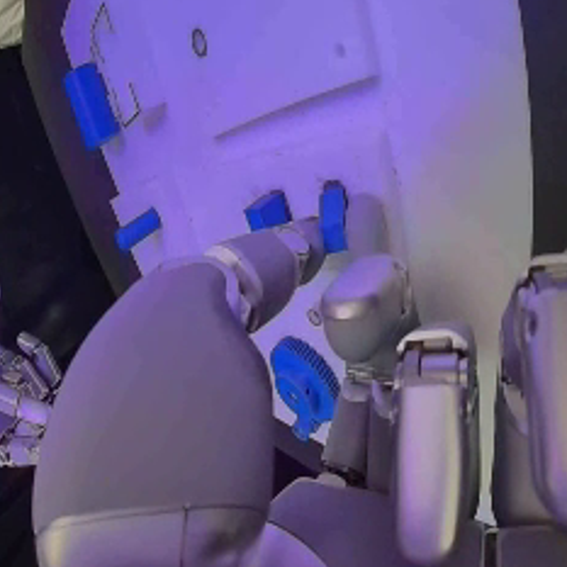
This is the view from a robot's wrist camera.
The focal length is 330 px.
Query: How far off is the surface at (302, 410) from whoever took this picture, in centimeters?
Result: around 24.5 centimeters
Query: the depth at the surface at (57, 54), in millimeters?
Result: around 356 millimeters
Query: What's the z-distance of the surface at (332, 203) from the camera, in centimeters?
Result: around 13.5 centimeters
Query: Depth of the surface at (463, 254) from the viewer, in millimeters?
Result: around 122 millimeters
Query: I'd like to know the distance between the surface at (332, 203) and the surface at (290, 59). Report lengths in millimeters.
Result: around 53 millimeters
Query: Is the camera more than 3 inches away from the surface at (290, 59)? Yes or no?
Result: yes
